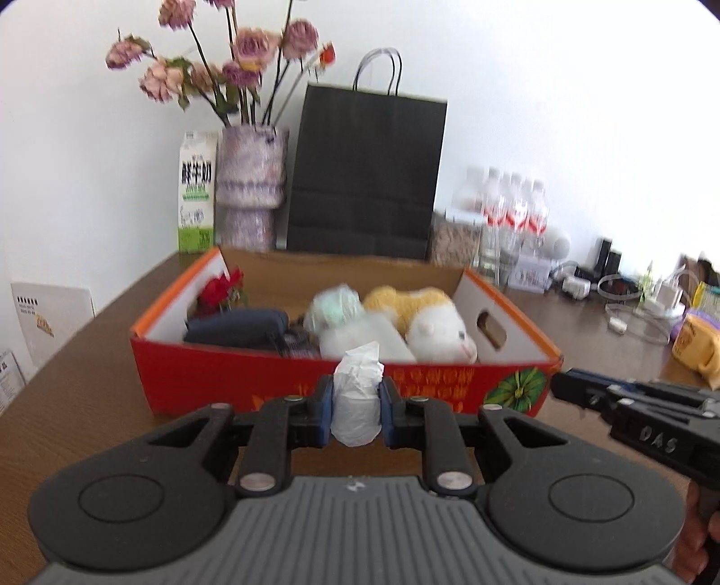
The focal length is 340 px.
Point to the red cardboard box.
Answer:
(310, 381)

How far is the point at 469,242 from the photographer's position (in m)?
0.62

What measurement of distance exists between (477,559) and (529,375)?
0.743 feet

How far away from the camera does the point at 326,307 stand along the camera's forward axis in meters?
0.31

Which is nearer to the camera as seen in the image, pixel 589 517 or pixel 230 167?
pixel 589 517

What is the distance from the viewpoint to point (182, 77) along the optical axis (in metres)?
0.40

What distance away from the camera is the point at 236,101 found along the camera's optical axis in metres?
0.49

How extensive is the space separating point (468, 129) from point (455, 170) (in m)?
0.10

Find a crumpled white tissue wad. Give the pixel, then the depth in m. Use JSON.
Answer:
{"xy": [357, 396], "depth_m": 0.124}

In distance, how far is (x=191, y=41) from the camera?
19.78 inches

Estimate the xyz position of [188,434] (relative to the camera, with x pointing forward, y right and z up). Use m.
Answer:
(0.081, -0.047, -0.037)

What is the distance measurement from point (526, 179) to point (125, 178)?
3.063 ft

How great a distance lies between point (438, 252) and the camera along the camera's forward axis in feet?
2.07

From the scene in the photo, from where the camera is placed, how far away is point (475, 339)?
0.38 metres

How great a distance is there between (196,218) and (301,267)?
1.015 ft

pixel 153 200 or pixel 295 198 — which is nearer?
pixel 295 198

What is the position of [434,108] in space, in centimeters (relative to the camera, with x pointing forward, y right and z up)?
(51.2, 13.5, 33.9)

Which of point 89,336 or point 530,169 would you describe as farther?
point 530,169

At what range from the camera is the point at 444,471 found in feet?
0.21
